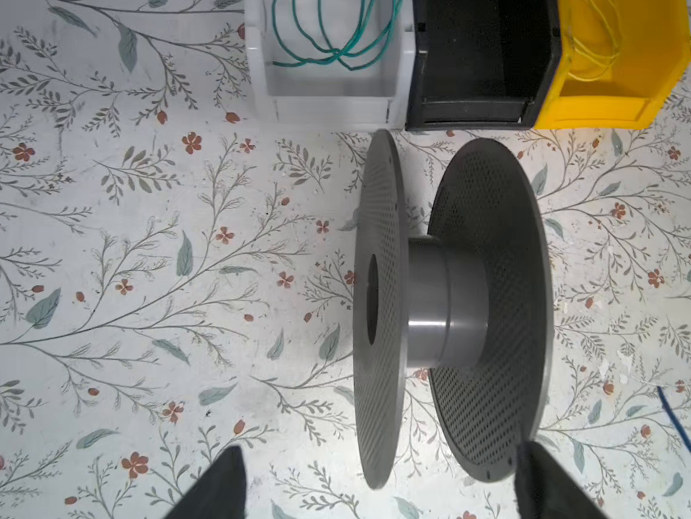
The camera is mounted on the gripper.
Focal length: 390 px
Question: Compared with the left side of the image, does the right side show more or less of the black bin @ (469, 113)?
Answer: more

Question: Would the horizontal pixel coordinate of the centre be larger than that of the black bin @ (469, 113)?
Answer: no

